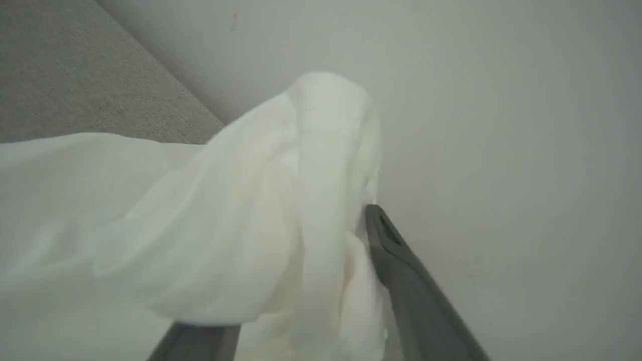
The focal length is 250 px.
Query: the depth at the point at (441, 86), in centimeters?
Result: 19.3 centimeters or so.
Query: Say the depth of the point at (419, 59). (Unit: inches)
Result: Estimated at 7.4 inches.
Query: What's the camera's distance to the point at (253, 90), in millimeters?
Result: 284 millimeters, roughly.
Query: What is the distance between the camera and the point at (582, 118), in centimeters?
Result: Roughly 16.3 centimeters from the viewpoint.
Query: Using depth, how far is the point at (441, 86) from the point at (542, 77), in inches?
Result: Roughly 2.5 inches.
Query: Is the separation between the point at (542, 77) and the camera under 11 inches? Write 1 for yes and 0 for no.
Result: 1
